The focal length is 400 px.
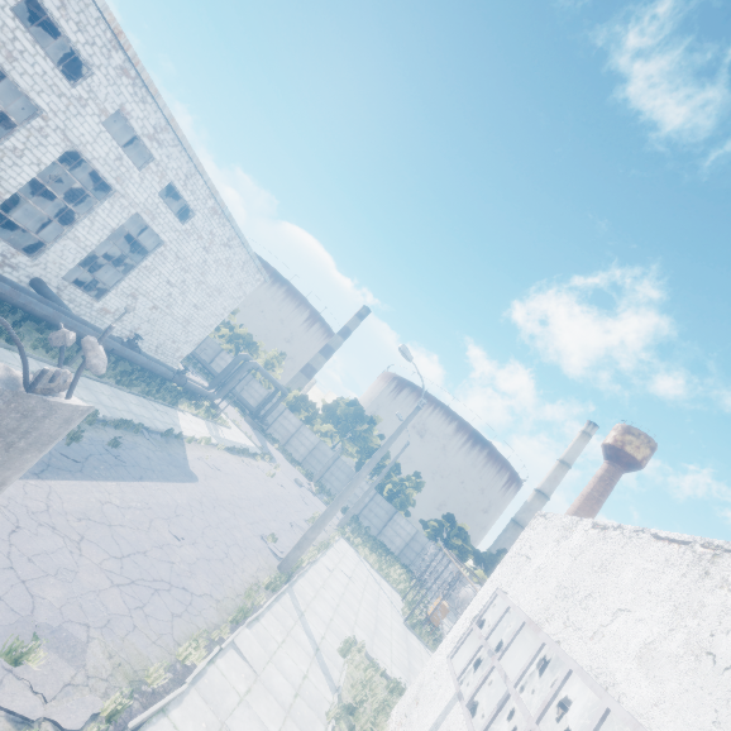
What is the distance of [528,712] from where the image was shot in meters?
7.43

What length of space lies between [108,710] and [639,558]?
30.0 feet

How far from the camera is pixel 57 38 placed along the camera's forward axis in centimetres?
2209

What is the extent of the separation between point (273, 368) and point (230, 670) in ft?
148

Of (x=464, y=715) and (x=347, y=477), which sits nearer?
(x=464, y=715)

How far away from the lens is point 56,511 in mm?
8839

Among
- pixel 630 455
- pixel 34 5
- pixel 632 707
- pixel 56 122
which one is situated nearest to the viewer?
pixel 632 707

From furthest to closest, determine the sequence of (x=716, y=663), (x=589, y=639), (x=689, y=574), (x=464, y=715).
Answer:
(x=464, y=715)
(x=589, y=639)
(x=689, y=574)
(x=716, y=663)

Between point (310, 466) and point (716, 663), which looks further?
point (310, 466)

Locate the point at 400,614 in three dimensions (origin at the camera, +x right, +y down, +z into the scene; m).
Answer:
(2.05, 15.05, 25.12)

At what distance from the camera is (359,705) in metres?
12.0

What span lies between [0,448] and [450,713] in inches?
459

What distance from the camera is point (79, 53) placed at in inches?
592

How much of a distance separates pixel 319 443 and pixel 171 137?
114 feet

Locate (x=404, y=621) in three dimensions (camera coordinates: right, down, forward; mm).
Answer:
(2169, 14773, 23945)

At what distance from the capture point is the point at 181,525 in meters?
12.8

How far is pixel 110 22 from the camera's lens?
14877 mm

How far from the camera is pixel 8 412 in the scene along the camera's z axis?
1.48 meters

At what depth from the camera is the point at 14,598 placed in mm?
6441

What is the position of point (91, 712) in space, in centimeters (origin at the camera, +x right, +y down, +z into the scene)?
(-396, 500, 589)

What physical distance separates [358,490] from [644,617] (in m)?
40.9

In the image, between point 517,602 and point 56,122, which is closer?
point 517,602

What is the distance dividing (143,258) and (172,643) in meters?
21.6
